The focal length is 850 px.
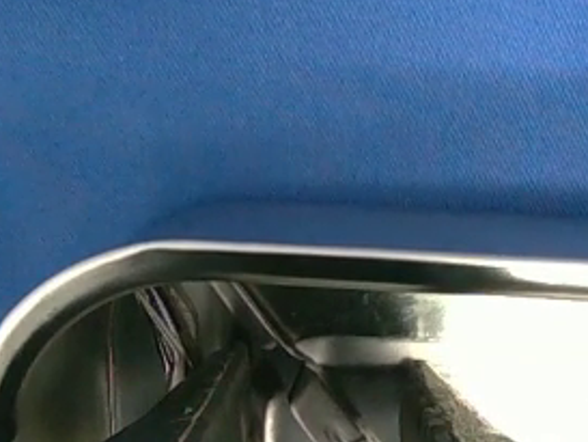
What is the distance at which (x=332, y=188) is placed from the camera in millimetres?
142

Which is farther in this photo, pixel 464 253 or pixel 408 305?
pixel 408 305

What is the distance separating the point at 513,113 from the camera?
0.450ft

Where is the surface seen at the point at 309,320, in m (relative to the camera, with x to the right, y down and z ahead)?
(0.003, 0.017, 0.147)

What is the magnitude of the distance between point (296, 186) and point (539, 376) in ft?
0.184

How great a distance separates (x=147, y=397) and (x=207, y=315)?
2.0cm

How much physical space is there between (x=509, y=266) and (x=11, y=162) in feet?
0.280

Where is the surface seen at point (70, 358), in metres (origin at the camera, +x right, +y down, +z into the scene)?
(-0.035, 0.022, 0.133)

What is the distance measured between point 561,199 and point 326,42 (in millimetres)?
47

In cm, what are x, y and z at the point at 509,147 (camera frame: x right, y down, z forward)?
(3.6, -1.2, 13.9)

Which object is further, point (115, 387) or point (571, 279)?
point (115, 387)

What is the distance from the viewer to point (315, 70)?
13.6 cm

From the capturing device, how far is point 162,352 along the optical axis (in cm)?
14.8

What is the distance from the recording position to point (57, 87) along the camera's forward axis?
138 mm

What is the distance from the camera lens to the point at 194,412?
0.110 m

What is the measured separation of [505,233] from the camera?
4.64 inches

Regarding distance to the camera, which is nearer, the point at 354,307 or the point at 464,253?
the point at 464,253

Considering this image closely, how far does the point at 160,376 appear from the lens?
15.0cm

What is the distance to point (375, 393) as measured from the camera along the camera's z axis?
15.1cm

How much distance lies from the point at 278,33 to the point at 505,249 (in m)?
0.054

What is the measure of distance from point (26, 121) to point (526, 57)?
0.081 metres
